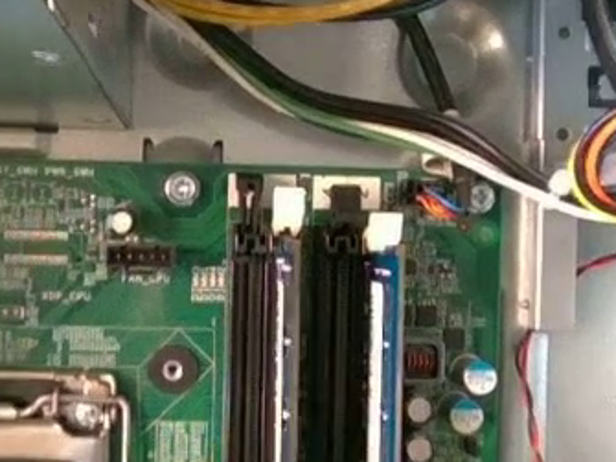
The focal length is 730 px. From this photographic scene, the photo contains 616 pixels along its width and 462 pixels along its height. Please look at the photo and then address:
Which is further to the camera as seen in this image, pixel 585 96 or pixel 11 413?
pixel 585 96

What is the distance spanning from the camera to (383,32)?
0.635 feet

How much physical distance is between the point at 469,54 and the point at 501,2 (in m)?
0.016

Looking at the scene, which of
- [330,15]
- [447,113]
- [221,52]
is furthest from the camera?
[447,113]

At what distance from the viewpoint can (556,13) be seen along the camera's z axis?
0.642ft

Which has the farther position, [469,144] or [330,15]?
[469,144]

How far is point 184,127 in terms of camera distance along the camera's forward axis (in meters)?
0.184

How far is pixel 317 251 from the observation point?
17.1 centimetres

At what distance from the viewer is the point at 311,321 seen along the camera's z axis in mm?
172

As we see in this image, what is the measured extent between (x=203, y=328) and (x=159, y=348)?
0.038 ft

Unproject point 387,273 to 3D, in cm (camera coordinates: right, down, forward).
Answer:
(1.6, 0.9, 15.5)

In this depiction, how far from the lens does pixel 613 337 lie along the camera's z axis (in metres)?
0.207

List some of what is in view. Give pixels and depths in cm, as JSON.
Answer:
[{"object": "green motherboard", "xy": [17, 269], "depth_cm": 16.8}]

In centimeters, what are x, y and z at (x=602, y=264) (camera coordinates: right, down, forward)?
(7.9, 0.9, 20.5)

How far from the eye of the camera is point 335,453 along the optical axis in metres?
0.171

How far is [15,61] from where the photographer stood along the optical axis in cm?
10.7

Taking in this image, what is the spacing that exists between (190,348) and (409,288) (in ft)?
0.182

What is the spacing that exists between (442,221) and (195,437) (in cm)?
8.0
